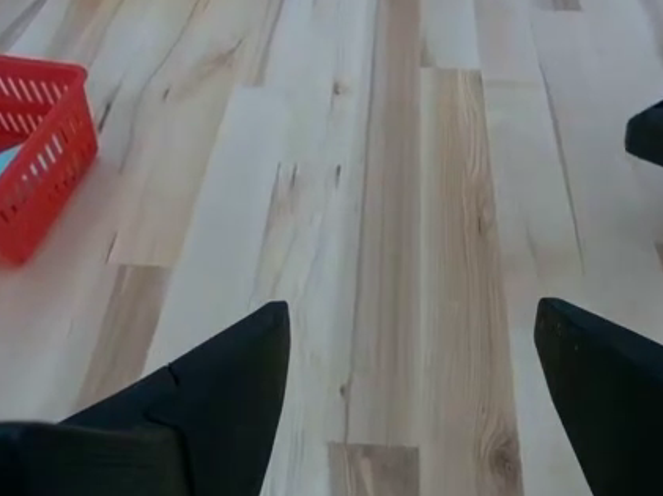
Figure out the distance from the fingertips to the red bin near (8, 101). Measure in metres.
0.314 m
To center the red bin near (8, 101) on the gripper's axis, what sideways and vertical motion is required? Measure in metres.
left by 0.226 m / up by 0.027 m
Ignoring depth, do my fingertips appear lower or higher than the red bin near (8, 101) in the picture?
lower
